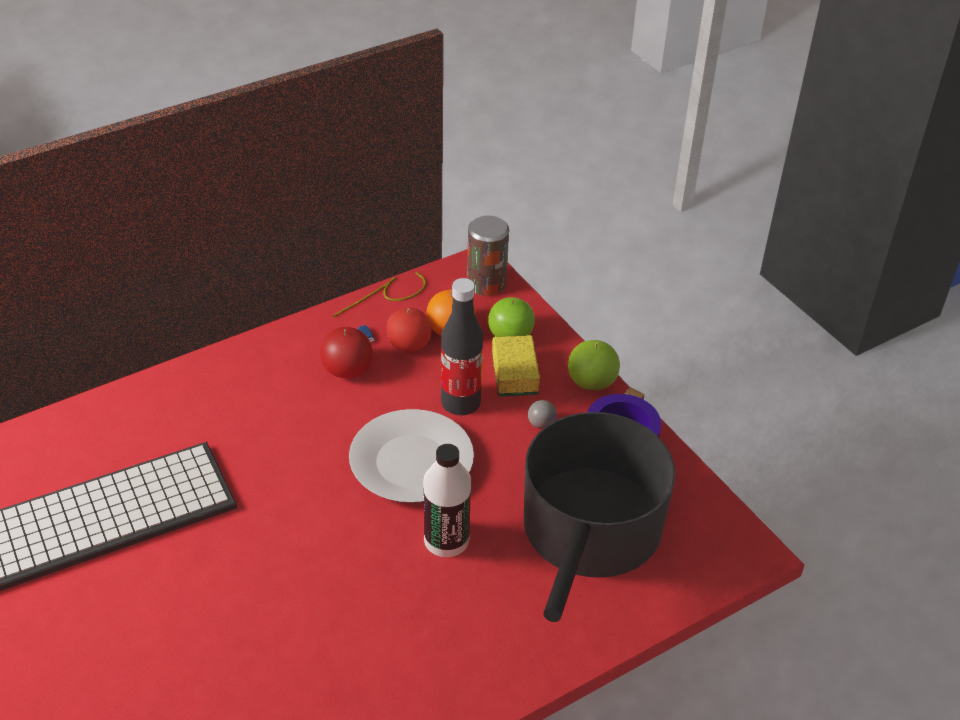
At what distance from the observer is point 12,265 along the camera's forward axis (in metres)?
1.998

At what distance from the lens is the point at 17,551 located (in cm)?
176.1

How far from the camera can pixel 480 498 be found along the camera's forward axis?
1869 mm

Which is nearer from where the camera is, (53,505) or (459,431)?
(53,505)

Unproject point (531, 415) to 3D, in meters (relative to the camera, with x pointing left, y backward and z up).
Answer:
(-0.076, -1.947, -0.082)

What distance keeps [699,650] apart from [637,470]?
2.694 ft

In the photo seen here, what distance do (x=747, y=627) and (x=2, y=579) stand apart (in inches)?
57.48

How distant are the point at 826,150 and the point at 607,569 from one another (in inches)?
61.80

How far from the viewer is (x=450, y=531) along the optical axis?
175.6 cm

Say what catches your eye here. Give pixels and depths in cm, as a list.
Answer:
- keyboard (110, 513): 181.5 cm

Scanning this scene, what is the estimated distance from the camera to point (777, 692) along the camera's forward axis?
2.497 meters

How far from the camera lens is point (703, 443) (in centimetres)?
295.3

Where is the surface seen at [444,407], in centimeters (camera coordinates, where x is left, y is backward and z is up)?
(5.3, -199.1, -7.1)

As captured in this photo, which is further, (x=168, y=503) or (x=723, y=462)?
(x=723, y=462)

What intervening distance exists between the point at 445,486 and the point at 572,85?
2.523 m

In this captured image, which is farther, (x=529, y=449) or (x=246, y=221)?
(x=246, y=221)

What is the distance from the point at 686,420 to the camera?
9.851 ft

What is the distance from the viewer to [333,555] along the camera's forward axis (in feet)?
5.874
